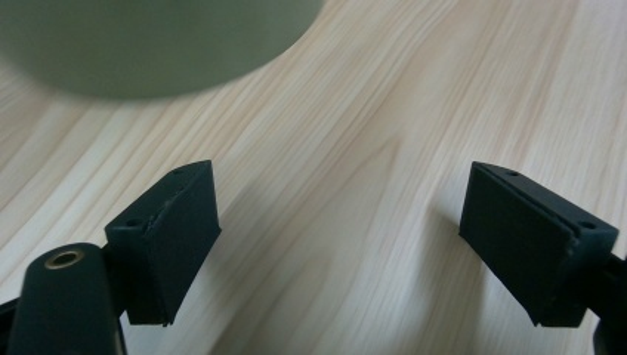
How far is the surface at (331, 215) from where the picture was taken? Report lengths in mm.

104 millimeters

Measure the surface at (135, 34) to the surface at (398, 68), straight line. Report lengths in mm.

97 millimeters

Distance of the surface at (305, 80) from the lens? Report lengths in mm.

129 millimeters

